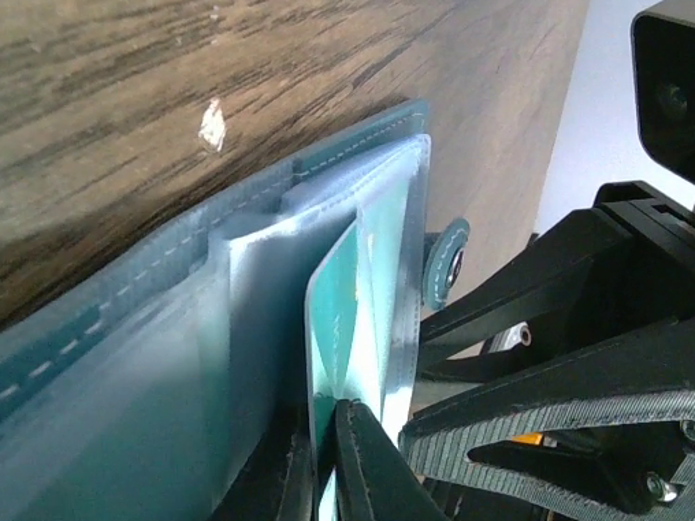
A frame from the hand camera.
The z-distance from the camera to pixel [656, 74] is 128 millimetres.
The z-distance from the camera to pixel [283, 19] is 72 millimetres.
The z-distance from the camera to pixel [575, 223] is 155 millimetres.
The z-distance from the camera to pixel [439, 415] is 125 millimetres.
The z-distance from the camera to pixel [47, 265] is 50 millimetres.
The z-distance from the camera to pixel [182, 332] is 62 millimetres.
